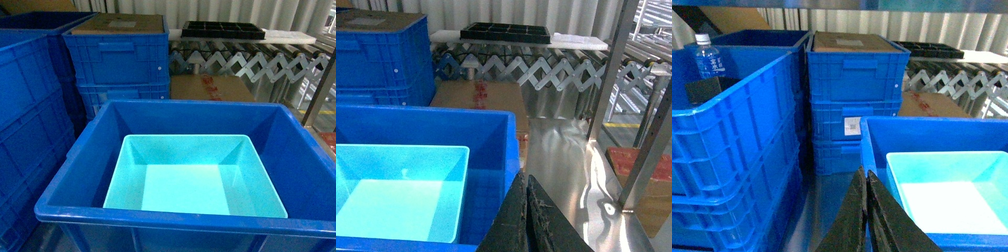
What distance separates the red-topped box at (x=663, y=189) from the camera (inches)? Roughly is fine.
Answer:
approx. 40 inches
Check whether pixel (x=547, y=8) lies at a greater depth than the metal post at (x=653, y=140). Yes or no?
Answer:
yes
camera to pixel (x=375, y=187) distance pls
Report lengths in inches. Roughly is fine.
Answer:
approx. 22 inches
Checking: how far is the red-topped box at (x=663, y=189) from pixel (x=404, y=73) (inches)? Roughly is fine.
Answer:
approx. 43 inches
I need to know if pixel (x=435, y=192) is closer than 13 inches to the camera. Yes or no?
Answer:
no
Is the distance from the camera to pixel (x=495, y=227) smaller than the distance from the camera to pixel (x=404, y=73)? Yes or no?
Answer:
yes
Along the viewing direction, how far away is pixel (x=509, y=50) (inches)? Roughly is fine.
Answer:
approx. 48 inches
